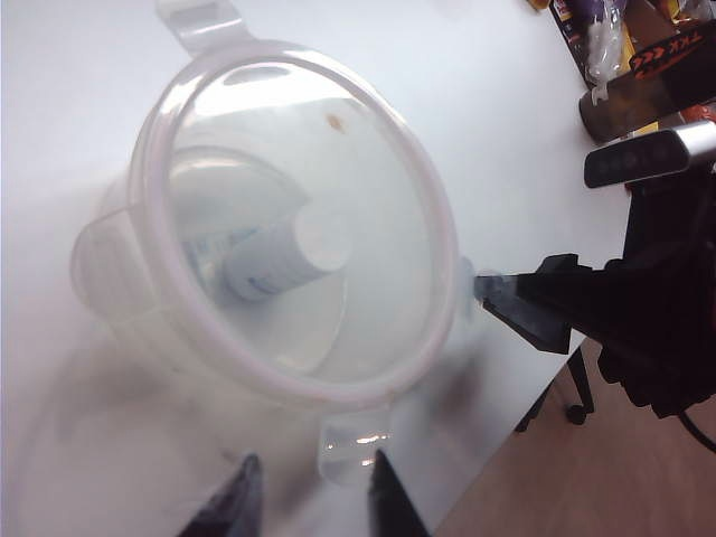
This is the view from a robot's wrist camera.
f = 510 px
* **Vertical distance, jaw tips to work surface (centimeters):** 15
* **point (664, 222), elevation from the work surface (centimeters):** 15
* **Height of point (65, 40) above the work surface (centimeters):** 0
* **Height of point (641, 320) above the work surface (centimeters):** 14
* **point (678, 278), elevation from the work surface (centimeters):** 16
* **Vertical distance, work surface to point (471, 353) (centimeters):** 0
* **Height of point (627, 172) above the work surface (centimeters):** 14
